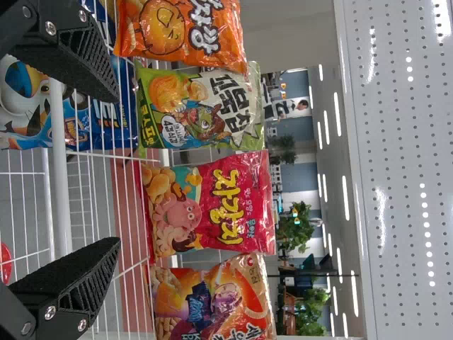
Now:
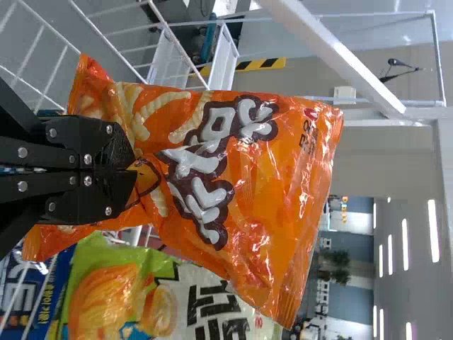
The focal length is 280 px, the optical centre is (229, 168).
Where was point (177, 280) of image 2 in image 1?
[201, 77]
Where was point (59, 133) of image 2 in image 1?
out of view
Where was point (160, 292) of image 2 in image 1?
[194, 84]
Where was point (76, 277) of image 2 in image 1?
[146, 82]
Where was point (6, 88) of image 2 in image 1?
moved
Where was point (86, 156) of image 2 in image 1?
out of view
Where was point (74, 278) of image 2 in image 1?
[145, 84]
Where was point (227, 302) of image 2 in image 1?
[231, 82]
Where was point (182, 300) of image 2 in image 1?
[207, 85]
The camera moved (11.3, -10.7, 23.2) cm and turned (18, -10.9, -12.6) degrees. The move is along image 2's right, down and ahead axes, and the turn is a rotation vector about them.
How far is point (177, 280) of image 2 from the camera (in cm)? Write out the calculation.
Same point in image 1: (201, 77)
Lens distortion: small
Corrected for the turn = (201, 77) rotated by (-18, 10.9, 12.6) degrees = (265, 169)
Disparity in y = 169 - 280 = -111 px
Pixels from centre = 169 - 168 = 1 px
Depth = (focal length * move down - pixels from centre * move ahead) / disparity = (280 * (-10.7) - 1 * 23.2) / (-111) = (-2996 - 23.2) / (-111) = -3019.2 / (-111) = 27.2 cm
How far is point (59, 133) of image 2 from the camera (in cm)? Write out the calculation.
Same point in image 1: out of view, so can't triangulate
Depth ~ 12.1 cm
